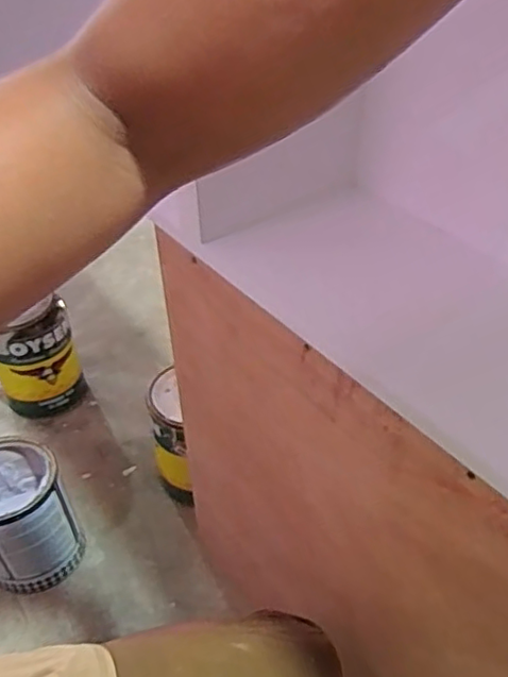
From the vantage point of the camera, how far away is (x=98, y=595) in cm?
102.8

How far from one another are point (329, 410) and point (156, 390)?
56.7cm

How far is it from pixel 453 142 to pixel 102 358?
3.487 ft

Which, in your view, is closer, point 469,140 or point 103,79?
point 103,79

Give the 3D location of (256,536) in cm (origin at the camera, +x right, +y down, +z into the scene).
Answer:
(0.4, 28.0, 88.6)

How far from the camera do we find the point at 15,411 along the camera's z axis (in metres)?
1.34

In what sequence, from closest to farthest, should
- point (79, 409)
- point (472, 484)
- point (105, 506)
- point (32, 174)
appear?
point (32, 174) → point (472, 484) → point (105, 506) → point (79, 409)

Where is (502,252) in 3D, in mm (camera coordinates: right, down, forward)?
(218, -73, 576)

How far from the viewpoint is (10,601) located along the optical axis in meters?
1.03

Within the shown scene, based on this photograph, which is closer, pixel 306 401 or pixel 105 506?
pixel 306 401

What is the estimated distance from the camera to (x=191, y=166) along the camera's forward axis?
30.7cm

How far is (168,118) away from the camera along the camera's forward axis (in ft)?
0.92

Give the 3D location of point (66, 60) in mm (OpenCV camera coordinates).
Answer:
(-75, -110, 278)

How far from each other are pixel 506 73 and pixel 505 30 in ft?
0.10

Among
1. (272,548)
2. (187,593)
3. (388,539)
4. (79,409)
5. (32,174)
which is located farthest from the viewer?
(79,409)

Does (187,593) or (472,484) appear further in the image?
(187,593)

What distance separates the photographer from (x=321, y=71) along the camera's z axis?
9.97 inches

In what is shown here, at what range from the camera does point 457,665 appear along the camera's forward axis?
565 millimetres

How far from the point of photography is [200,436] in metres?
0.88

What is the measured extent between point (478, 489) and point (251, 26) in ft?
1.14

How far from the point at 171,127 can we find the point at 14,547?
2.781ft

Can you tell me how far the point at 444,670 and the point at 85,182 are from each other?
0.56 m

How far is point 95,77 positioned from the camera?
0.895 ft
